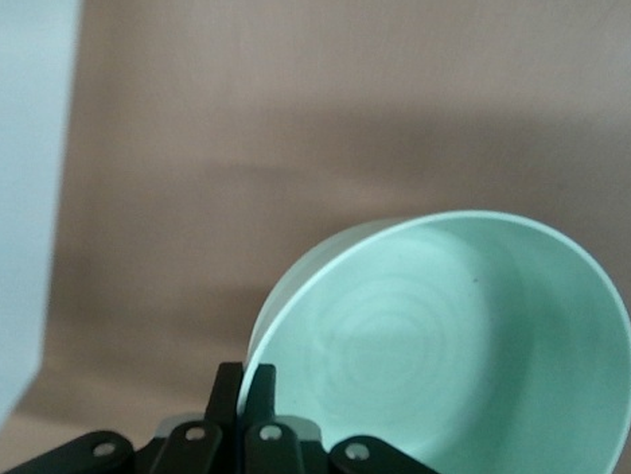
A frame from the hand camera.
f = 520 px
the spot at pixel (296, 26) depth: 8.3 in
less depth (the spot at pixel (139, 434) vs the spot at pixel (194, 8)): the spot at pixel (194, 8)
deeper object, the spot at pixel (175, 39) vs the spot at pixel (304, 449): the spot at pixel (175, 39)
